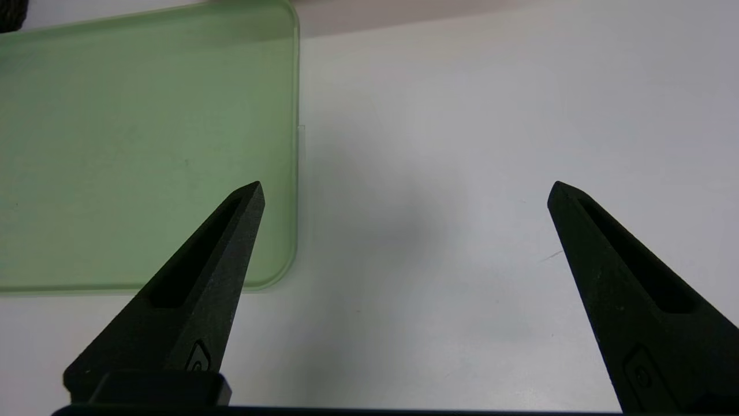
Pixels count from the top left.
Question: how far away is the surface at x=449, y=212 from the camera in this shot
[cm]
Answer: I'd estimate 29.4 centimetres.

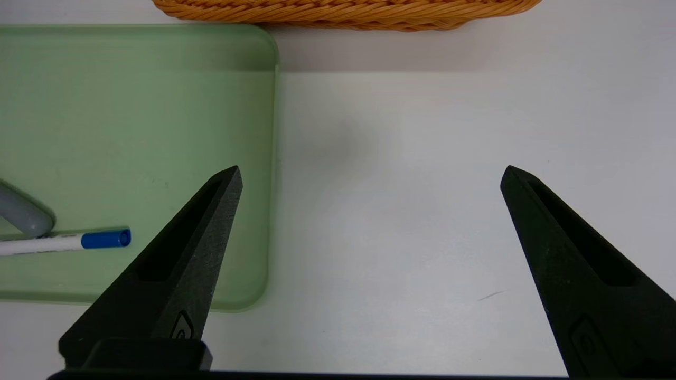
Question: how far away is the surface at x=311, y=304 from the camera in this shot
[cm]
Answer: I'd estimate 31.7 centimetres.

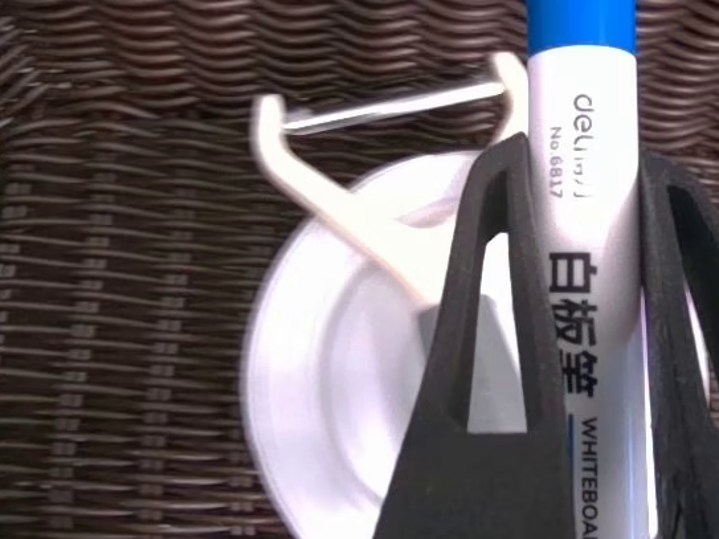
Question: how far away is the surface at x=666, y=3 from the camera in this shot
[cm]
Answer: I'd estimate 19.0 centimetres.

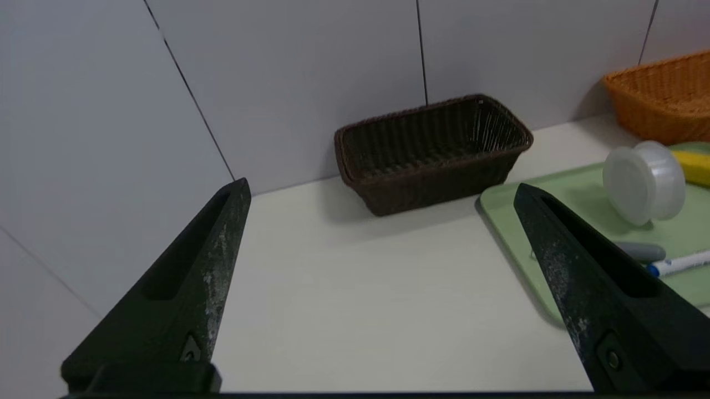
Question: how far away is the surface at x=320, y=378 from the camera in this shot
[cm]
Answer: I'd estimate 41.1 centimetres.

